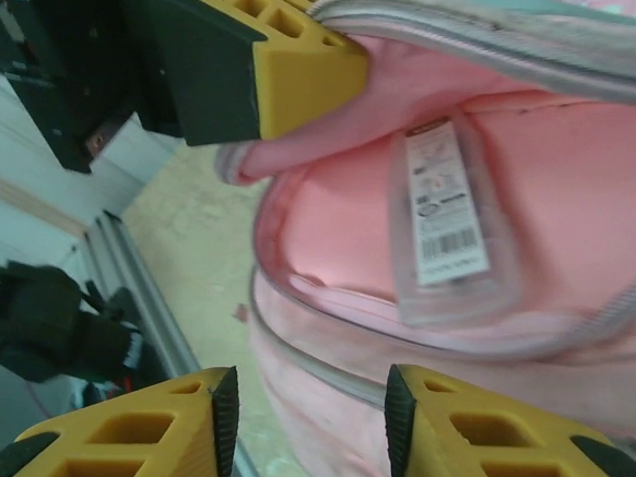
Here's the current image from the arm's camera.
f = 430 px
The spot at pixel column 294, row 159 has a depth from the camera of 7.2 in.
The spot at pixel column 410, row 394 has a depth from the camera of 3.0 in.
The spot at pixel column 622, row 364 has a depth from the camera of 4.7 in.
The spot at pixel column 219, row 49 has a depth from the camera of 4.7 in.
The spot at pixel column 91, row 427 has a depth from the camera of 2.6 in.
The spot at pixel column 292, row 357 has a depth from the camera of 7.5 in.
